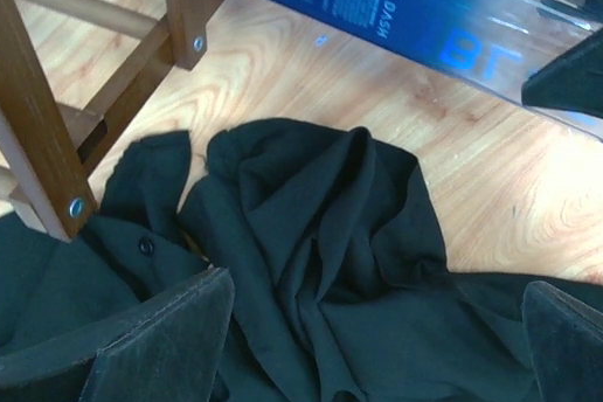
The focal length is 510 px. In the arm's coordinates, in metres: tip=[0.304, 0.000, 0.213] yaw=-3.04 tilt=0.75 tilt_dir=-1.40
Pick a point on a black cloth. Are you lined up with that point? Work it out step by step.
Black cloth: pixel (374, 381)
Where the gripper would land if lowered straight down: (396, 219)
Error right in the image ~ -0.010 m
Error up in the image ~ -0.095 m
Image right, in the arm's axes = (cos(yaw), sin(yaw)) = (cos(-3.04), sin(-3.04)) = (-0.995, -0.101)
Image up, in the arm's axes = (-sin(yaw), cos(yaw)) = (0.101, -0.995)
Move = error right * image right + error up * image up = -0.010 * (-0.995, -0.101) + (-0.095) * (0.101, -0.995) = (0.000, 0.096) m
Target = tip + move = (0.304, 0.000) + (0.000, 0.096) = (0.304, 0.096) m
Length of the move = sqrt(0.000**2 + 0.096**2) = 0.096 m
Lined up (within 0.02 m)? 0.096 >= 0.02, so no
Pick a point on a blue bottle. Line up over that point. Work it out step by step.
Blue bottle: pixel (477, 5)
Where the gripper would land if lowered straight down: (396, 219)
Error right in the image ~ 0.037 m
Error up in the image ~ 0.106 m
Image right, in the arm's axes = (cos(yaw), sin(yaw)) = (cos(-3.04), sin(-3.04)) = (-0.995, -0.101)
Image up, in the arm's axes = (-sin(yaw), cos(yaw)) = (0.101, -0.995)
Move = error right * image right + error up * image up = 0.037 * (-0.995, -0.101) + 0.106 * (0.101, -0.995) = (-0.026, -0.109) m
Target = tip + move = (0.304, 0.000) + (-0.026, -0.109) = (0.278, -0.109) m
Length of the move = sqrt((-0.026)**2 + (-0.109)**2) = 0.112 m
Lined up to begin with (within 0.02 m)? 0.112 >= 0.02, so no
